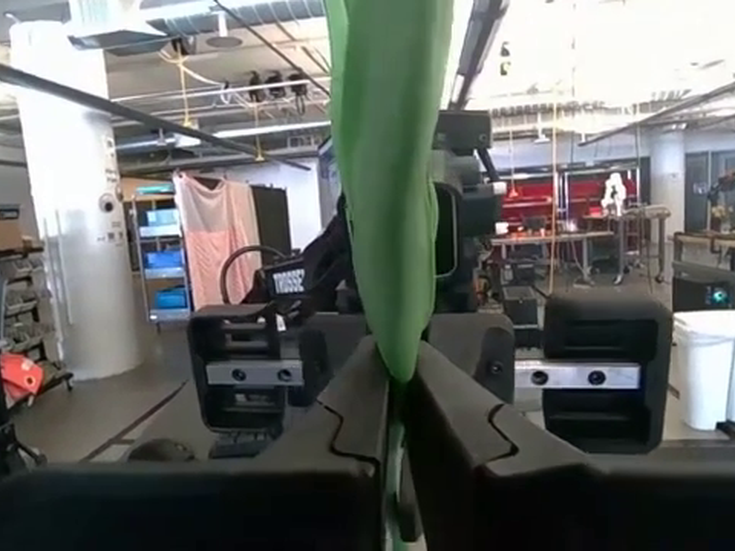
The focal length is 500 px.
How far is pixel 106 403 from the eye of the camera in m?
3.40

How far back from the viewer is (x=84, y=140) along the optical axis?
3.71 metres

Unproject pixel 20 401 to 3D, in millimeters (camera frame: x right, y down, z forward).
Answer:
(-1950, 710, 2682)

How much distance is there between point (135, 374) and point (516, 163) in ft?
13.78

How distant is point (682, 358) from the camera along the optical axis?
10.291 ft

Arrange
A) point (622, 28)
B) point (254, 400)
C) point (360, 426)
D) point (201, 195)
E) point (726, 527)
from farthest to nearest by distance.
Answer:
point (622, 28) → point (201, 195) → point (254, 400) → point (360, 426) → point (726, 527)

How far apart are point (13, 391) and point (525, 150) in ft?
15.94

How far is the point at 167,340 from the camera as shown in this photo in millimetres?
4812

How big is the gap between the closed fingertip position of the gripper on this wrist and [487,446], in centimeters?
4.5

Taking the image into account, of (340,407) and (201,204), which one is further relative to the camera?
(201,204)

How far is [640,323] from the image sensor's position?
188 mm

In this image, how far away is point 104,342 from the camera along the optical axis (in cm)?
383.0

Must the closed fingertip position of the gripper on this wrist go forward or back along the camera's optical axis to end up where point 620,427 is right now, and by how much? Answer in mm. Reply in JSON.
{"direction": "forward", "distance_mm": 88}

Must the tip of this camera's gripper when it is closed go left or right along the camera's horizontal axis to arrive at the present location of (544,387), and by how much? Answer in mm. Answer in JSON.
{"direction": "right", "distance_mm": 63}

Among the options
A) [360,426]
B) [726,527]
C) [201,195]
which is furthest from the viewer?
[201,195]

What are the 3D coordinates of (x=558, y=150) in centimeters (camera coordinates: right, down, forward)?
(197.7, -129.9, 525.3)

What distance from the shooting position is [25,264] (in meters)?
3.43

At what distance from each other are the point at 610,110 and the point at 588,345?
5812 millimetres

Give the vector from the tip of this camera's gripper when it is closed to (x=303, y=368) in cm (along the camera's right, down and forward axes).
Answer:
(-3.2, 1.9, 9.4)

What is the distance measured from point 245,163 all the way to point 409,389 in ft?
17.97

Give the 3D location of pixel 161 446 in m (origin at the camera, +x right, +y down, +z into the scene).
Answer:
(-0.375, 0.311, 0.883)

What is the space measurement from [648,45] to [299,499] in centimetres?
612.8

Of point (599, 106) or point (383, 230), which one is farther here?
point (599, 106)

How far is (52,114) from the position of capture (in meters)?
3.63

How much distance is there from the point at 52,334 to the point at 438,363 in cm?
443.1

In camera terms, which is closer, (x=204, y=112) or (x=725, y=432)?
(x=725, y=432)

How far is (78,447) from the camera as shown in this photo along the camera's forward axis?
2781mm
